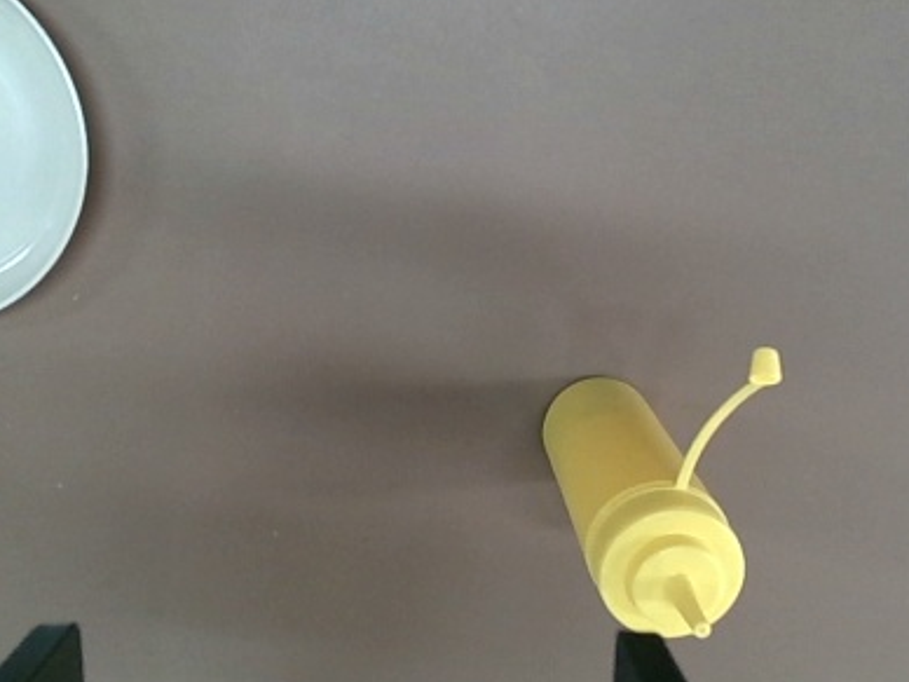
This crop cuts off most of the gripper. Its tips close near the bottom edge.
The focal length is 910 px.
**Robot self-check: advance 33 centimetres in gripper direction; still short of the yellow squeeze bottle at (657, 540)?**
no

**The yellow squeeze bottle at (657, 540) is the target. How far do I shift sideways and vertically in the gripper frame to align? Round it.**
11 centimetres right / 6 centimetres down

